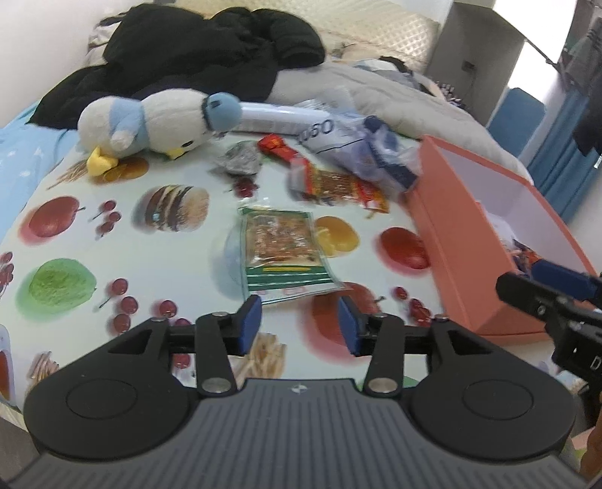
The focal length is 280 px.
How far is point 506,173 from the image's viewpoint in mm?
480

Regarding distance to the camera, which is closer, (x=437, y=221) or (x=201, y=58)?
(x=437, y=221)

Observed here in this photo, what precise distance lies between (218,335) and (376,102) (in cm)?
77.1

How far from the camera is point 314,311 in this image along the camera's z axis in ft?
0.932

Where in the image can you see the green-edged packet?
(282,252)

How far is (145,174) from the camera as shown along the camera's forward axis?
0.381m

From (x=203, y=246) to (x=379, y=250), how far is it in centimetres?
23.0

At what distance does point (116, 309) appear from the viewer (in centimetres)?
22.3

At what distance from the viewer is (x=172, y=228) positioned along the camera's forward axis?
0.321 metres

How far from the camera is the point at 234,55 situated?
21.98 inches

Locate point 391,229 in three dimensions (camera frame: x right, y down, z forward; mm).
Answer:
(140, -11, 420)

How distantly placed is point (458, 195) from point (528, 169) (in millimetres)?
2400

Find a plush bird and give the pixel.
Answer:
[150,124]

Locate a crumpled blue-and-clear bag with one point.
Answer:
[369, 150]

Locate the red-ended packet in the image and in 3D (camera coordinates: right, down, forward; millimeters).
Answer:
[338, 186], at (63, -83, 458)

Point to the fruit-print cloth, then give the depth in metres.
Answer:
[187,263], 0.290 metres

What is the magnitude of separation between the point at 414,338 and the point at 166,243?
289 millimetres

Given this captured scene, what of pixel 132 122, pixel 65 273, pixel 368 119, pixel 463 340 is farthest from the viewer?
pixel 368 119

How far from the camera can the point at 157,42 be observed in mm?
459

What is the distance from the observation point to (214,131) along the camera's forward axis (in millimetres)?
429

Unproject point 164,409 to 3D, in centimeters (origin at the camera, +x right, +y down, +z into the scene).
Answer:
(-2.9, 3.7, 4.7)

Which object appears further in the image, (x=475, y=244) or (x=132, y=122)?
(x=132, y=122)
